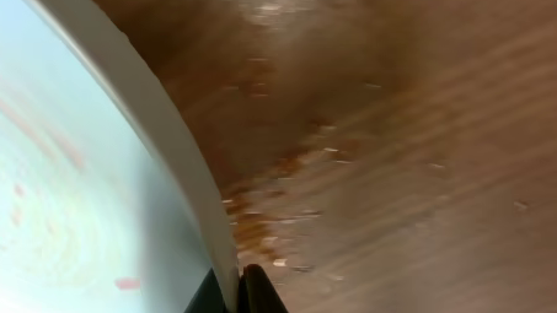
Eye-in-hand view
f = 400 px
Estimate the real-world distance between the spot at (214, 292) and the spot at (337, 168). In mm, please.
175

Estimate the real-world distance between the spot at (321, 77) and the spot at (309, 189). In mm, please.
68

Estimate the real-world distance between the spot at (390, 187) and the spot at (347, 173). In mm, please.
26

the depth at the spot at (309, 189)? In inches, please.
9.8

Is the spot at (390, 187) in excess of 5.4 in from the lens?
yep

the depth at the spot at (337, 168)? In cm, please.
24.3

